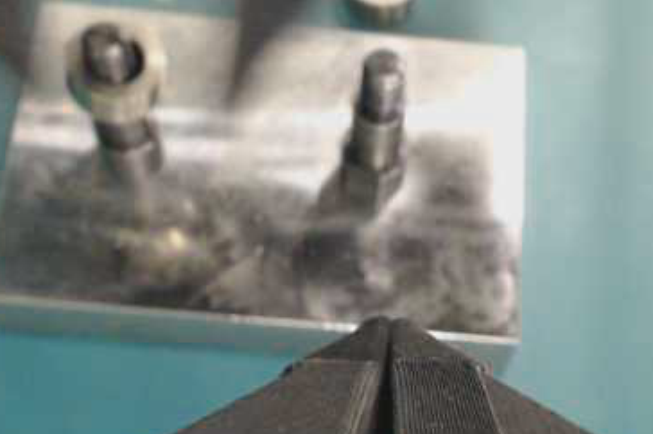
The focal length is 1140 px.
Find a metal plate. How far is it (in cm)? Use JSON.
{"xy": [234, 246], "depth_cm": 32.3}
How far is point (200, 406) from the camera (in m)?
0.328
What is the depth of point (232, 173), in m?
0.332
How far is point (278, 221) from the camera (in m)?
0.327
